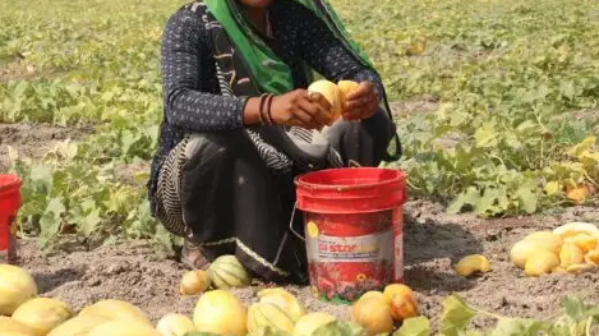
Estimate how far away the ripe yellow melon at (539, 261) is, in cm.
345.1
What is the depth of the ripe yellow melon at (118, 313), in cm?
291.6
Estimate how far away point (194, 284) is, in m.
3.488
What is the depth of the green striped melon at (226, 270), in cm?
357.2
